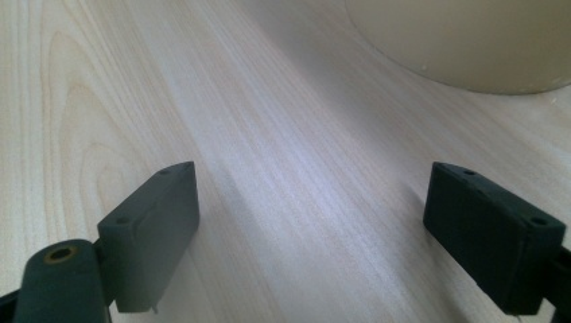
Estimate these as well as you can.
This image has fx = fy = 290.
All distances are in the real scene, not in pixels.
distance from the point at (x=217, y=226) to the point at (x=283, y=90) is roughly 0.066m
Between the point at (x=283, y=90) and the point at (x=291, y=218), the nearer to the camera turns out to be the point at (x=291, y=218).
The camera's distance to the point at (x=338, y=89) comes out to 0.132m.
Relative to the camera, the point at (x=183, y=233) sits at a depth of 0.081m.
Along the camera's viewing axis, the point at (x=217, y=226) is 0.102m out.
